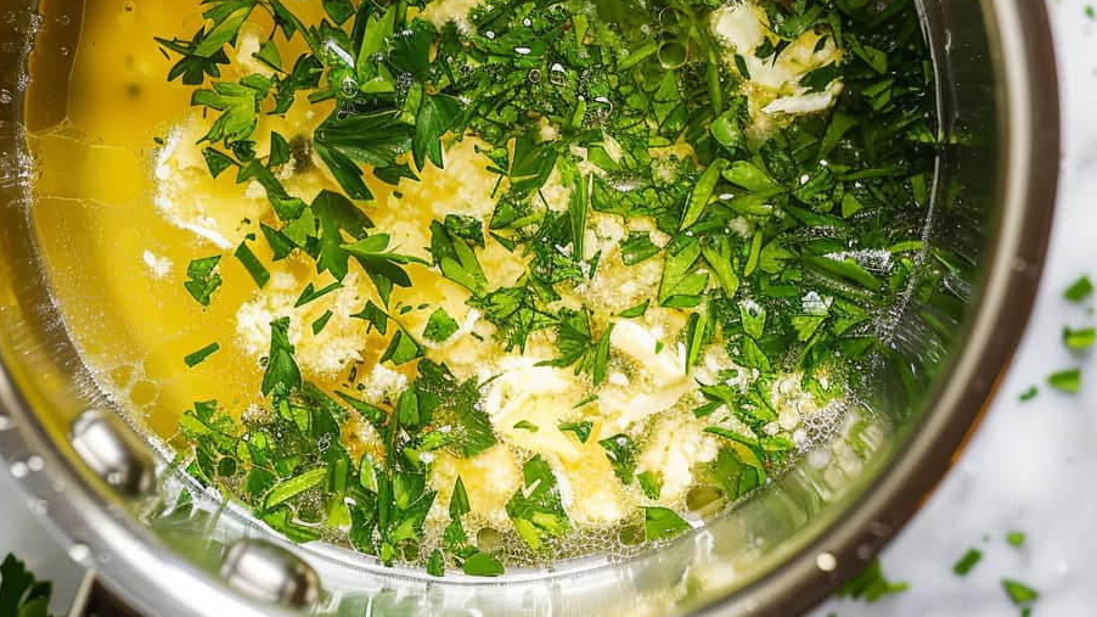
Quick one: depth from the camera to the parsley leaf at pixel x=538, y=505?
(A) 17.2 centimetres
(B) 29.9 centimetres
B
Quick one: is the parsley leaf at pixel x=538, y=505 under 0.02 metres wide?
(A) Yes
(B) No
A
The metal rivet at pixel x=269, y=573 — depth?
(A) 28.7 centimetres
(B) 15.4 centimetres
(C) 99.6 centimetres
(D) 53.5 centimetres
A
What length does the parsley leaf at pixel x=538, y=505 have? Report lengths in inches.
0.6 inches
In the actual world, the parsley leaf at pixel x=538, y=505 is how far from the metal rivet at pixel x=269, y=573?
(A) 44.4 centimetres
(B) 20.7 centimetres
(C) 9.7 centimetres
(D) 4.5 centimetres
D
